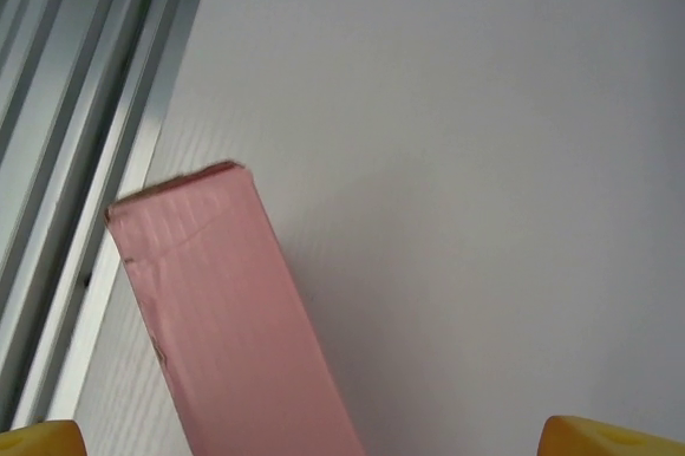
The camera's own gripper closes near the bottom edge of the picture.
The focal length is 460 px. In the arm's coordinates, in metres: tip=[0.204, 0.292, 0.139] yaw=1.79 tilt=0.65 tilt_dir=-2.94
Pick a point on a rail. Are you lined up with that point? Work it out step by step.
Rail: pixel (34, 196)
Spot straight below the gripper: (313, 428)
Error right in the image ≈ -0.144 m
Error up in the image ≈ 0.101 m
Image right, in the arm's axes = (cos(yaw), sin(yaw)) = (cos(1.79), sin(1.79)) = (-0.217, 0.976)
Image up, in the arm's axes = (-sin(yaw), cos(yaw)) = (-0.976, -0.217)
Move = error right × image right + error up × image up = -0.144 × (-0.217, 0.976) + 0.101 × (-0.976, -0.217) = (-0.067, -0.162) m
New position = tip + move = (0.204, 0.292) + (-0.067, -0.162) = (0.137, 0.130) m
Length of the move = √((-0.067)² + (-0.162)²) = 0.175 m
Lined up (within 0.02 m)? 0.175 ≥ 0.02, so no
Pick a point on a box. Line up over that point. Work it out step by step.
Box: pixel (260, 373)
Spot straight below the gripper: (313, 428)
Error right in the image ≈ -0.013 m
Error up in the image ≈ 0.013 m
Image right, in the arm's axes = (cos(yaw), sin(yaw)) = (cos(1.79), sin(1.79)) = (-0.217, 0.976)
Image up, in the arm's axes = (-sin(yaw), cos(yaw)) = (-0.976, -0.217)
Move = error right × image right + error up × image up = -0.013 × (-0.217, 0.976) + 0.013 × (-0.976, -0.217) = (-0.010, -0.016) m
New position = tip + move = (0.204, 0.292) + (-0.010, -0.016) = (0.194, 0.276) m
Length of the move = √((-0.010)² + (-0.016)²) = 0.019 m
Lined up already (within 0.02 m)? 0.019 < 0.02, so yes
